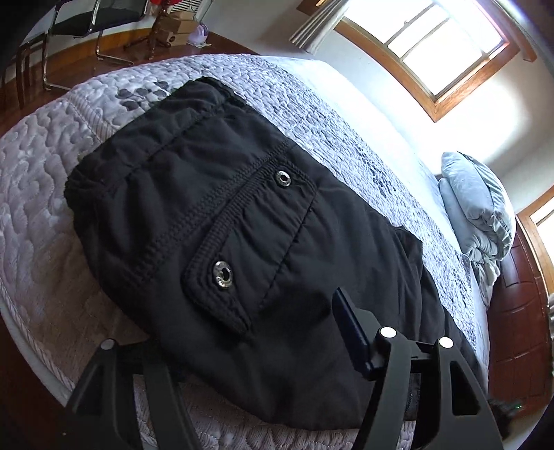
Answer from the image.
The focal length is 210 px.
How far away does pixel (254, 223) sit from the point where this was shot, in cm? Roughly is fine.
approximately 13 centimetres
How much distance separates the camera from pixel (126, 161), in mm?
approximately 106 millimetres
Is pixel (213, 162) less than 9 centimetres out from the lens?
no
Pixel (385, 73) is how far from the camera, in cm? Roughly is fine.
approximately 132 centimetres
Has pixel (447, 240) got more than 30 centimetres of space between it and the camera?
yes
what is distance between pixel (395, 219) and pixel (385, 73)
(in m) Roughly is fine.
approximately 1.85 metres
